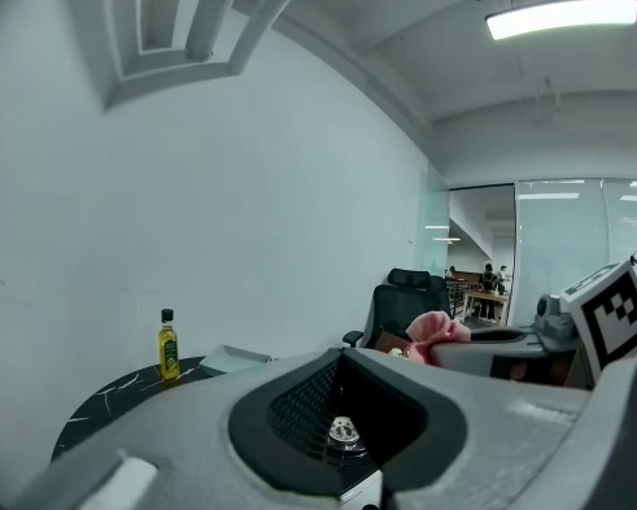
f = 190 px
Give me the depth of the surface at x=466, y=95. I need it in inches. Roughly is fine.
70 inches

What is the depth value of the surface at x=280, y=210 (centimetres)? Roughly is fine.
103 centimetres

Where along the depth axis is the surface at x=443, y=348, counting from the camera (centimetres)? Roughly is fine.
15 centimetres

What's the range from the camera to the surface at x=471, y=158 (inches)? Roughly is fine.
82 inches

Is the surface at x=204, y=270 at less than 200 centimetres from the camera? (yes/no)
yes

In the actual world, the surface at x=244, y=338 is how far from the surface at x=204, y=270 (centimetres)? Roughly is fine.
40 centimetres

